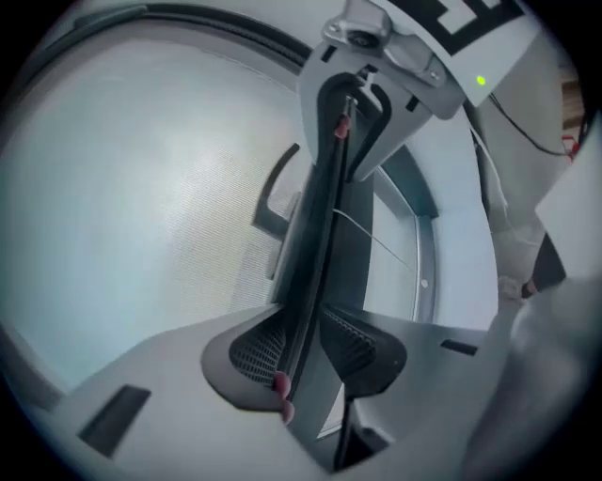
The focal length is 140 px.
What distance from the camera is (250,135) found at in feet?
0.663

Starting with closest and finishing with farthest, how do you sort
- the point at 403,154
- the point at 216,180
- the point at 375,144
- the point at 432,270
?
the point at 375,144 < the point at 216,180 < the point at 403,154 < the point at 432,270

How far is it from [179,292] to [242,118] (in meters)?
0.285

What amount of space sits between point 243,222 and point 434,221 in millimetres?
876

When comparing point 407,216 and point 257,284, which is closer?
point 257,284

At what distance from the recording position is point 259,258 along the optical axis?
0.581 ft

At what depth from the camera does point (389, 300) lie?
16.84 inches

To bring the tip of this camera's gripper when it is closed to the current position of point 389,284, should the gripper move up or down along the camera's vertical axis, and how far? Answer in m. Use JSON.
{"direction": "down", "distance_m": 0.110}

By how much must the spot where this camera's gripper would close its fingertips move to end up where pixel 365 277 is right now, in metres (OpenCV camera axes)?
(0.083, 0.004, 0.081)

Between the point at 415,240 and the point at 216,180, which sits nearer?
the point at 216,180

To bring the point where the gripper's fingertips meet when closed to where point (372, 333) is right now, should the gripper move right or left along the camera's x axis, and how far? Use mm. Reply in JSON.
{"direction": "right", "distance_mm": 28}

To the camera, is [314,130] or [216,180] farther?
[216,180]

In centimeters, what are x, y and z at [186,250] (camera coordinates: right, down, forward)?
(-13.1, 1.4, 13.6)

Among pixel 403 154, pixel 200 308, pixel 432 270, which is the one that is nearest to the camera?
pixel 200 308

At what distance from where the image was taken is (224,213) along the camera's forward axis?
165 mm

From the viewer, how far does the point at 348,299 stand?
0.524 ft

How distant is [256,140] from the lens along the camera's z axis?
206mm

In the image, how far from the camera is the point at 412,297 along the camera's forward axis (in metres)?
0.521

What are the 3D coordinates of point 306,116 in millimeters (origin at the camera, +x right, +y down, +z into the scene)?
(4, -111, 107)

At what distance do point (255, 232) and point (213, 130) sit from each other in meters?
0.181

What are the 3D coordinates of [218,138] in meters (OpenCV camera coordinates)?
(-0.127, -0.153, 0.173)

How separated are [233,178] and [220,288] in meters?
0.145

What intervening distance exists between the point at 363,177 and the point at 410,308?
2.201ft

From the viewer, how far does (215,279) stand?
14.7 centimetres

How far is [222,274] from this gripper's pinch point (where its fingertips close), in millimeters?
111

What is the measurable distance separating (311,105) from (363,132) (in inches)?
11.55

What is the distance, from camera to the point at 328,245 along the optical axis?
0.472ft
